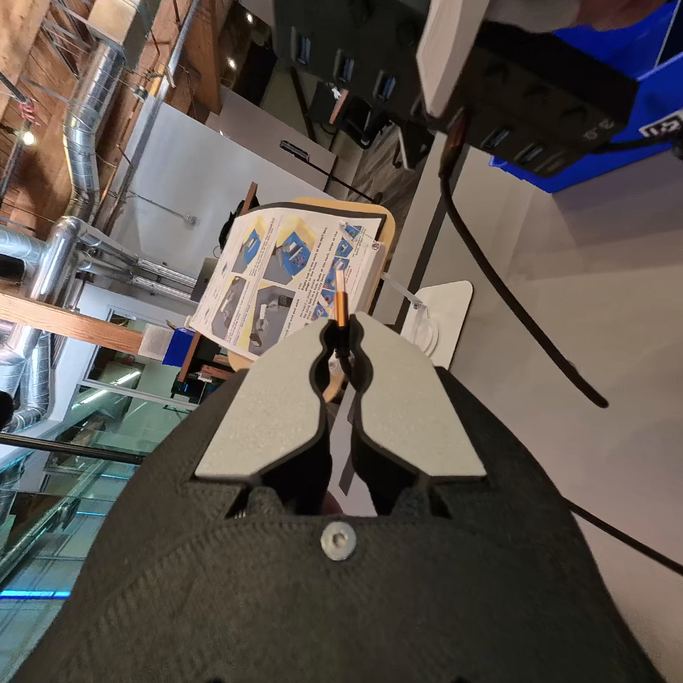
Operator: How much distance separates the camera from the point at x=595, y=219? Answer in cm. Digits only.
Robot: 32.8
Operator: How much distance separates the camera from the point at x=328, y=407? Answer in cm. Digits only.
Robot: 216.2
Operator: How much distance separates the camera from the point at x=302, y=245? Answer in cm. Digits only.
Robot: 50.2
